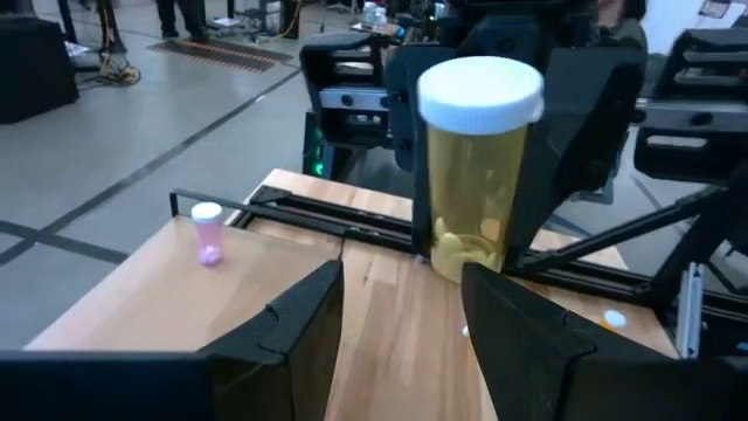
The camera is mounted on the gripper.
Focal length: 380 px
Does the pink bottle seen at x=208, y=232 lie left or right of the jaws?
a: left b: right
a
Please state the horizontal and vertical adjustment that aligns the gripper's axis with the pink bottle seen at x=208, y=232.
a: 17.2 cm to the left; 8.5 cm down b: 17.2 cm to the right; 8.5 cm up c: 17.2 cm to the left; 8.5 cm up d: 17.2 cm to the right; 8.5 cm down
a
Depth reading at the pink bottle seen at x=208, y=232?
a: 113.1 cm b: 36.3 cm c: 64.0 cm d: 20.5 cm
b
